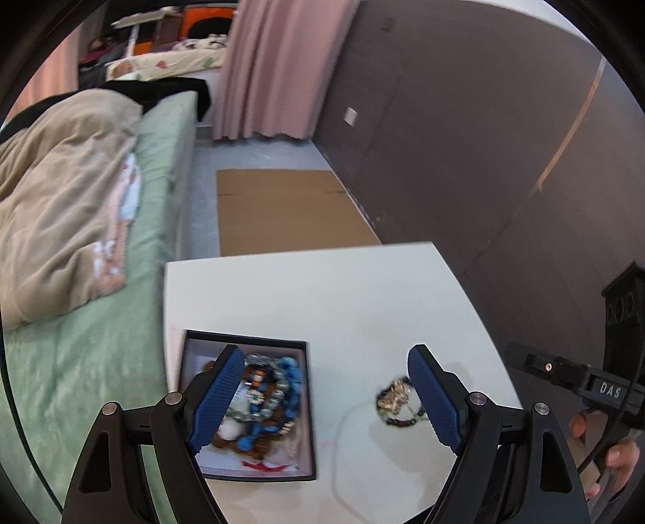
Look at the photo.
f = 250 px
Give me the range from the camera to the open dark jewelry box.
~172 millimeters
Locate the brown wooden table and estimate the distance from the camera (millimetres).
I can't tell, because I don't see any brown wooden table.
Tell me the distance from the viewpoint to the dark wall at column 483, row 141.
~563 millimeters
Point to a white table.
column 322, row 298
